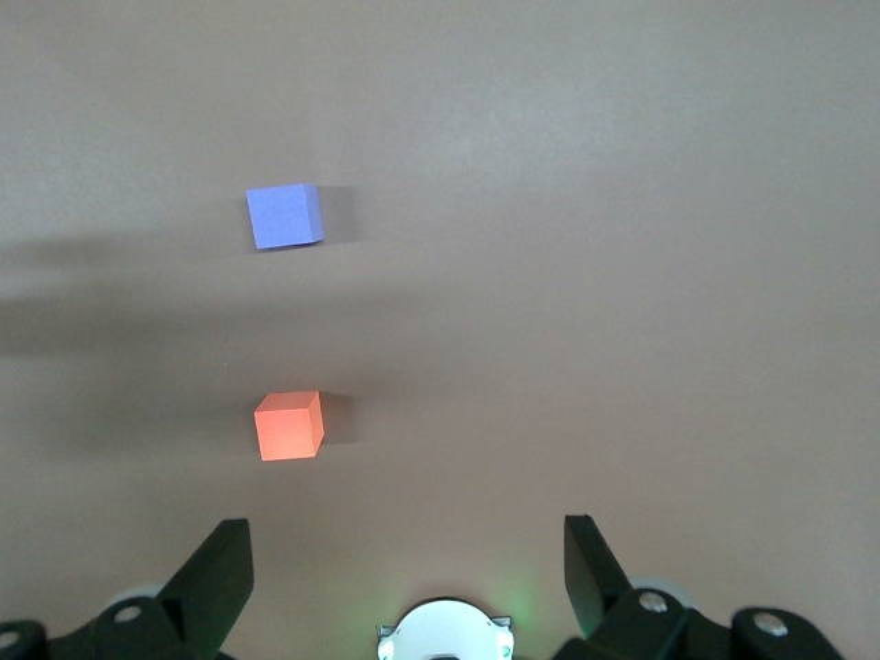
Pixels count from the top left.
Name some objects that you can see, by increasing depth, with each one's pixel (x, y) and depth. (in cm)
- blue cube: [286, 215]; 54.1 cm
- orange cube: [288, 425]; 59.8 cm

